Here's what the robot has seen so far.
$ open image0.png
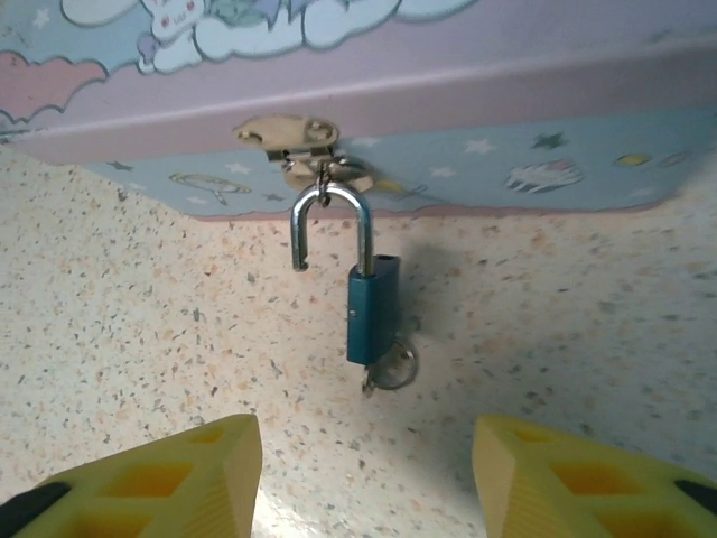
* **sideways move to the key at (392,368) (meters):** right by 0.008
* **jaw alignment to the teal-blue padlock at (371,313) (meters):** right by 0.001; up by 0.013
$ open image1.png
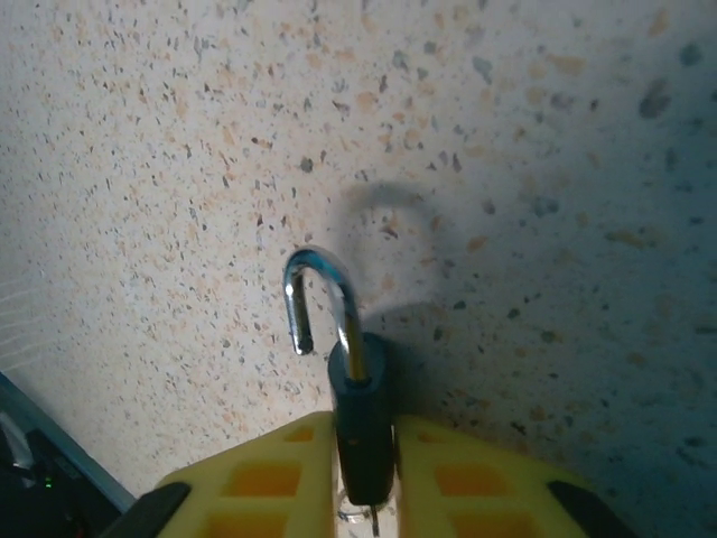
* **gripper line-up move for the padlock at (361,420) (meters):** left by 0.001; up by 0.010
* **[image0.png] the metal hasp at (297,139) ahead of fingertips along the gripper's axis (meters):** 0.024
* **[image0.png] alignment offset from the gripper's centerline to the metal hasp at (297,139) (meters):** left by 0.014; up by 0.057
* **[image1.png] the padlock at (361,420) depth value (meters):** 0.083
